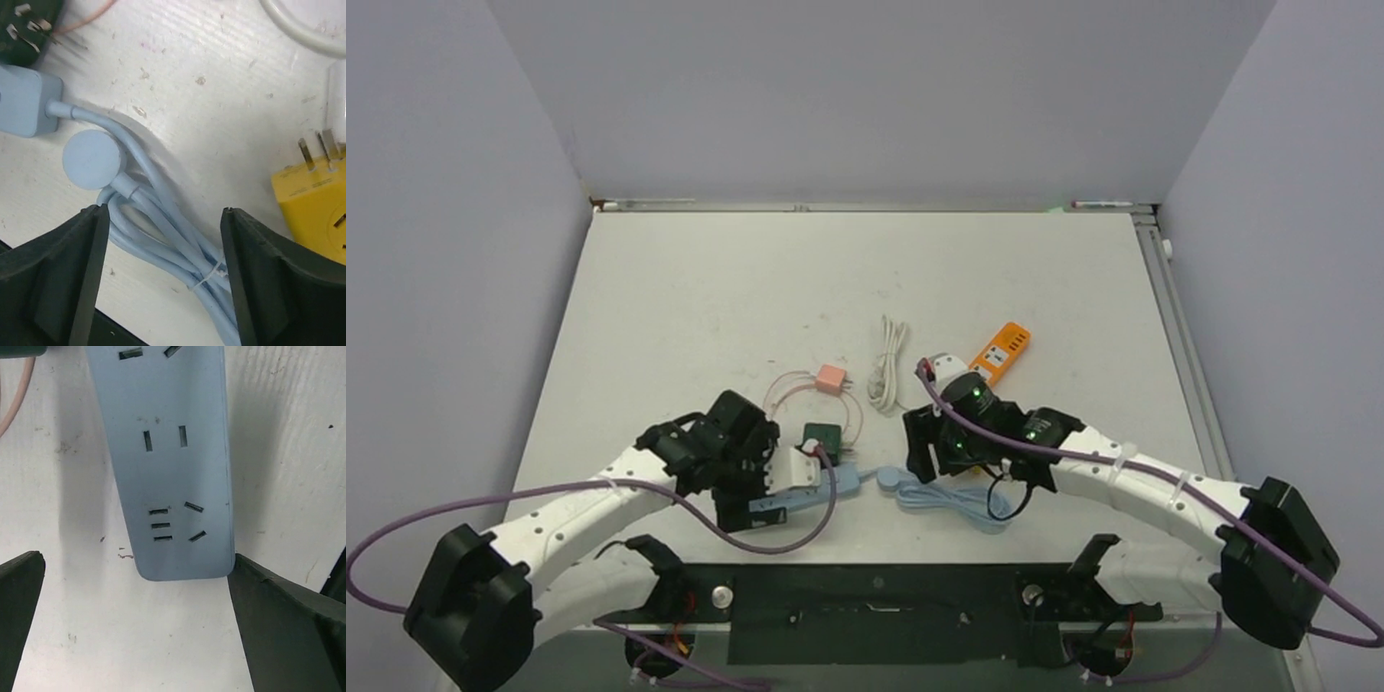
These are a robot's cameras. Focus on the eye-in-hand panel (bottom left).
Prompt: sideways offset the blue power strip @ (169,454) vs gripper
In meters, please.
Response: 0.014 meters right.

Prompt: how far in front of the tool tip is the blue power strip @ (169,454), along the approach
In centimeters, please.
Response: About 1.0 centimeters.

